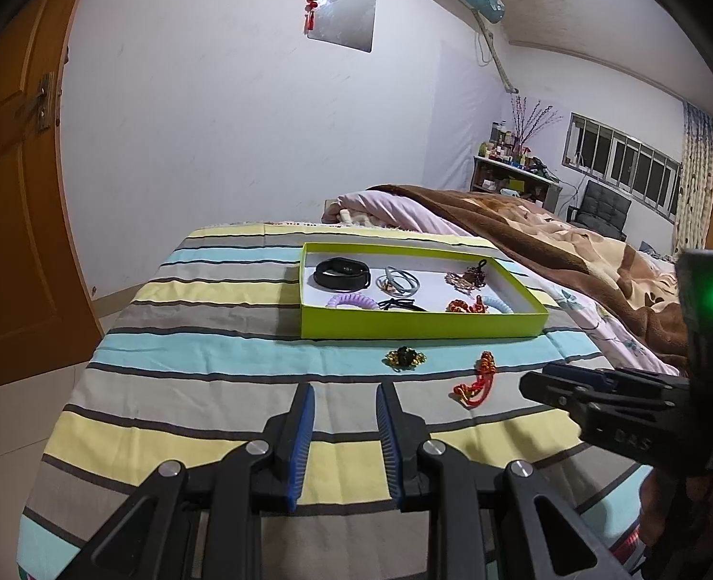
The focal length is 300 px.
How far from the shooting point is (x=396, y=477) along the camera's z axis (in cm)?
7.0

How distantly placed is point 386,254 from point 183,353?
0.901 ft

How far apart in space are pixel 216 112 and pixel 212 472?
1.31 metres

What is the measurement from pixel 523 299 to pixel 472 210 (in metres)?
0.56

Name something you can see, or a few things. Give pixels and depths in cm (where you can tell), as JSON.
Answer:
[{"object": "brown blanket", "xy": [564, 243]}, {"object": "black-and-gold brooch", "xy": [404, 358], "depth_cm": 24.0}, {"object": "black band", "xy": [341, 279]}, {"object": "striped bedspread", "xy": [205, 368], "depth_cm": 20.8}, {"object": "red cord bracelet", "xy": [478, 383]}, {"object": "lime-green tray", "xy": [420, 325], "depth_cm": 26.4}]

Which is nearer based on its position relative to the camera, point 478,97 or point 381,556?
point 381,556

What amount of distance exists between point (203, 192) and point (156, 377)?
3.739 feet

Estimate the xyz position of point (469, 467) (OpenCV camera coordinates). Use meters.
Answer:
(0.032, 0.048, 0.066)

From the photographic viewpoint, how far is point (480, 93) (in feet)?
6.26

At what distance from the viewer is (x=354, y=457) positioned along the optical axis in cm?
16.5

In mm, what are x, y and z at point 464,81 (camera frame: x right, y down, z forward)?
(835, -1606, 1732)

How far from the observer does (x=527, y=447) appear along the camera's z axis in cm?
17.4

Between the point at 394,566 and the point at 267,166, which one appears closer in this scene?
the point at 394,566

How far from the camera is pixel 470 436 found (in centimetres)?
18.4

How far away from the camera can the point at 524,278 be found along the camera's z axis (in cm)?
44.4

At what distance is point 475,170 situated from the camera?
7.488ft

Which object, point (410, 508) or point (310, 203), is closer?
point (410, 508)

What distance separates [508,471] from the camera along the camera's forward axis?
0.06 m
